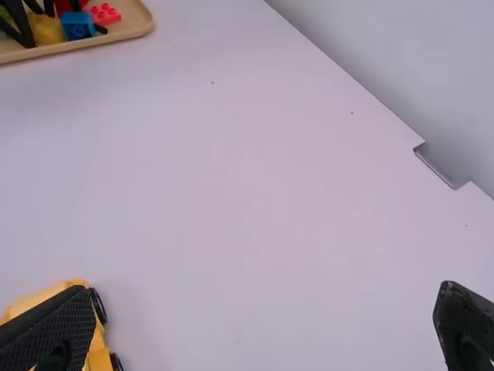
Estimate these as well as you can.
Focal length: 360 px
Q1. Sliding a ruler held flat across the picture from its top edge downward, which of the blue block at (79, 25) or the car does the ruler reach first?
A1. The blue block.

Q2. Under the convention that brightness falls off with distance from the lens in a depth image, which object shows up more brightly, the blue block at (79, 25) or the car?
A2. The car.

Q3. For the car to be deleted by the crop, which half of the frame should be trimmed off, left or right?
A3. Left.

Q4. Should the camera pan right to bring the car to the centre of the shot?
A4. No.

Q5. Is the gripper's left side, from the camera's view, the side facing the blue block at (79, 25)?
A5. Yes.

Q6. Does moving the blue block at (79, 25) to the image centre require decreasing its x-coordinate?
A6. No.

